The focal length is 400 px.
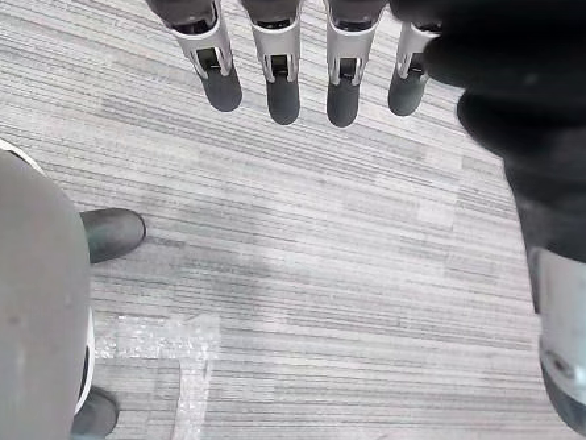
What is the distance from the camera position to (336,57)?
145 millimetres

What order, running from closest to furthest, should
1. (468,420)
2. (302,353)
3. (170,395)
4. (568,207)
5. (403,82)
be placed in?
(568,207), (403,82), (170,395), (302,353), (468,420)

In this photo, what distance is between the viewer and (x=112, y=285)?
1.927 ft

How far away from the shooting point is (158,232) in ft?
1.976

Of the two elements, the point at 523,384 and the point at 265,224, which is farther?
the point at 523,384

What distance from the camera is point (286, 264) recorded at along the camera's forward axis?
2.152ft

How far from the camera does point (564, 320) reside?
76 millimetres

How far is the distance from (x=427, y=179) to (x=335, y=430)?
46.9 centimetres

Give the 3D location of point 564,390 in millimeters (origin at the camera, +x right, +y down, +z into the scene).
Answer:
(60, 38, 84)

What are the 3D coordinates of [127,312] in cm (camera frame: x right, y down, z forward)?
(-23.4, 13.1, 59.2)

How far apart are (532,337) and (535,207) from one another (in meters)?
0.885

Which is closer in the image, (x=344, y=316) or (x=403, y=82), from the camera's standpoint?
(x=403, y=82)

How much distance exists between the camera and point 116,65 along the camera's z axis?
58.3cm

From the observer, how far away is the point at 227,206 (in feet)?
2.066

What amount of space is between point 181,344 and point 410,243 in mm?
421

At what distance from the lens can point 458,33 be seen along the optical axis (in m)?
0.063

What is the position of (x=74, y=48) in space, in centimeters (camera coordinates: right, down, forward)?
(-29.6, -23.5, 56.9)

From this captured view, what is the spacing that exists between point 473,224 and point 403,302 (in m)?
0.213

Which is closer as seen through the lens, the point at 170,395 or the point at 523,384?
the point at 170,395

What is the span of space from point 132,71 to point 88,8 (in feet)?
0.319

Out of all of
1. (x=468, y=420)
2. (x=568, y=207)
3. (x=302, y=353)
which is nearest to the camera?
(x=568, y=207)

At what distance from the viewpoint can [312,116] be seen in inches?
26.34

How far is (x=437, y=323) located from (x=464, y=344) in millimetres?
74
